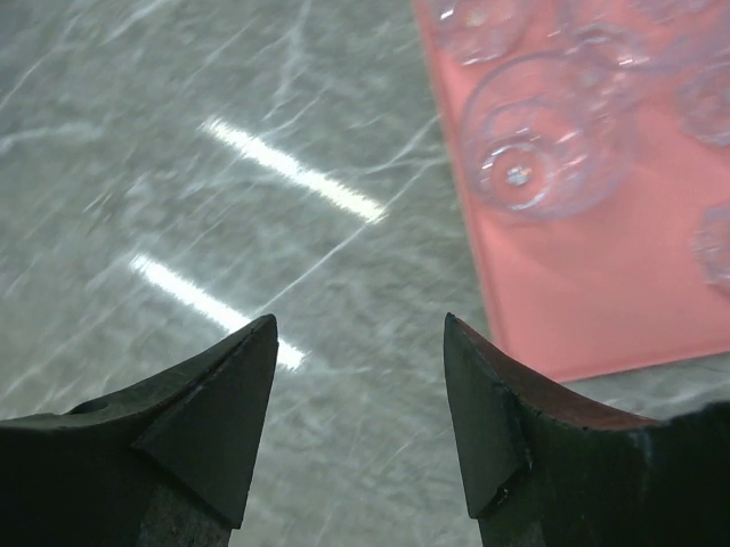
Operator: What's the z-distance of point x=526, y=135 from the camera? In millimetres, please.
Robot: I'd estimate 307 millimetres.
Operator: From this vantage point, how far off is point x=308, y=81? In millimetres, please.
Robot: Its depth is about 338 millimetres.
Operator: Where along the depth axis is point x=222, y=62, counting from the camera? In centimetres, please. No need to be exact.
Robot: Around 35 centimetres.
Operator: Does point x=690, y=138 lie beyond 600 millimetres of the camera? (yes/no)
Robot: no
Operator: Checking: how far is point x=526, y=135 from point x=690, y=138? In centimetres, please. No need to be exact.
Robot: Straight line: 10 centimetres.
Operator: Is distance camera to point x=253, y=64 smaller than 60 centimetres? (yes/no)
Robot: yes
